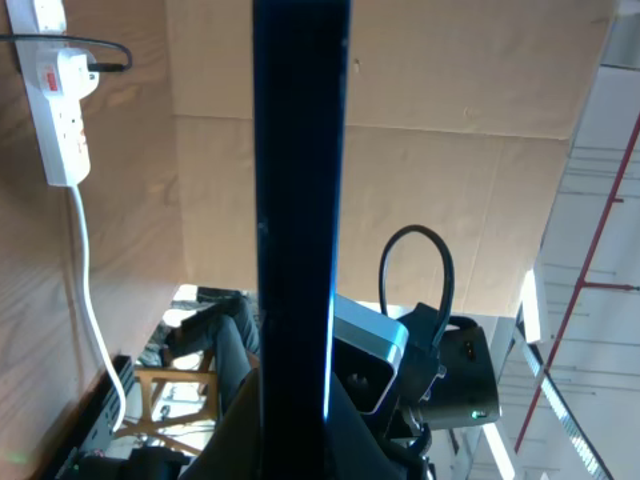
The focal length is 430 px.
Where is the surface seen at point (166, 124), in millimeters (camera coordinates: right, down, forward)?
(-305, -228, 838)

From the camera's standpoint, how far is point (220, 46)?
0.81m

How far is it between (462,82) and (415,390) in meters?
0.69

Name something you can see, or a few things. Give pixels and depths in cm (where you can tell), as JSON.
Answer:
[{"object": "white cord", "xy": [87, 294]}, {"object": "phone", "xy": [299, 175], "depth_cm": 5.4}]

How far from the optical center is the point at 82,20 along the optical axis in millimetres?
522

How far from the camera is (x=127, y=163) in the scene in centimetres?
68.1

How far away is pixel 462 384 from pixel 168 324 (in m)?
2.12

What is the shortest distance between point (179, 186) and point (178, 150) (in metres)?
0.08

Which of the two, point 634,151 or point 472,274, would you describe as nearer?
point 472,274

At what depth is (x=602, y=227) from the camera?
124.39 inches

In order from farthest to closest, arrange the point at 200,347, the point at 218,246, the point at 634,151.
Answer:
the point at 634,151
the point at 200,347
the point at 218,246

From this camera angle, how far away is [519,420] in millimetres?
3798

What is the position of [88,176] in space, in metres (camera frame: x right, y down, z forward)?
(-0.313, -0.085, 0.565)

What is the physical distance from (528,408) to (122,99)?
4023mm

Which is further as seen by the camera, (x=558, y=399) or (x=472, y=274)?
(x=558, y=399)

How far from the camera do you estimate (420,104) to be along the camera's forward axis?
32.67 inches

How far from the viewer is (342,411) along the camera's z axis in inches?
2.89

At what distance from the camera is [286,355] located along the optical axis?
64 mm
